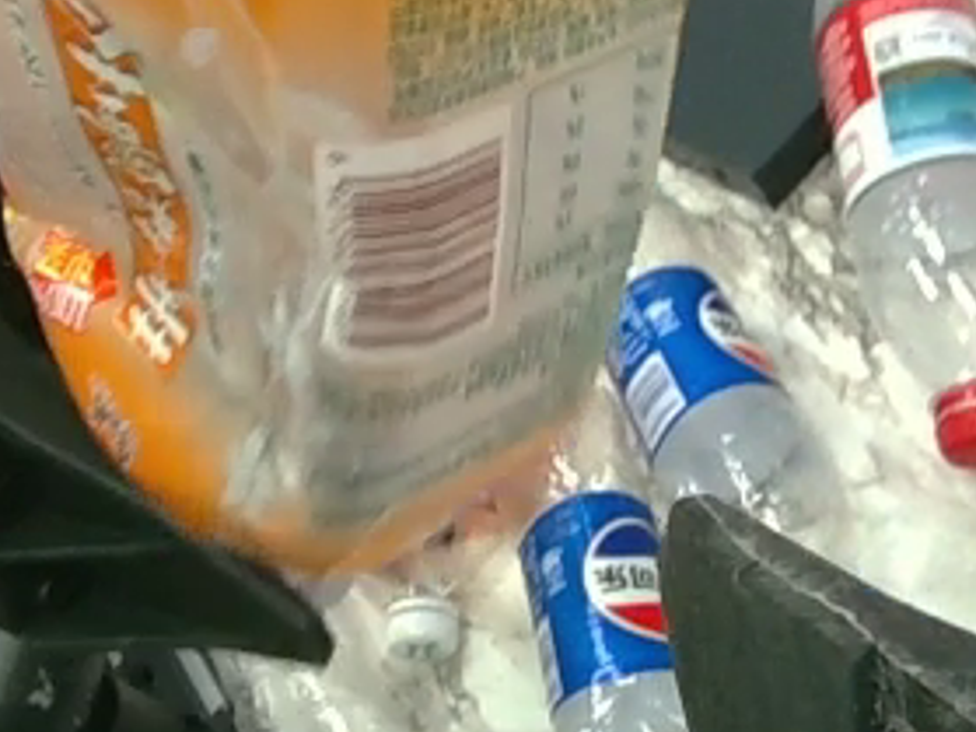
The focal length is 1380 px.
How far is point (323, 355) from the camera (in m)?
0.171
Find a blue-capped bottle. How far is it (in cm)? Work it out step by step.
Position in the image: (722, 432)
Edges: (643, 452), (774, 377)
Apparent size = √((774 - 643)² + (452 - 377)²) = 151 px
True size ≈ 5.5 cm
Depth = focal length × true size / apparent size = 1380 × 5.5 / 151 = 50.3 cm
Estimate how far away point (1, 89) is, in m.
0.187
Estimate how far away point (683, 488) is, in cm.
50.3
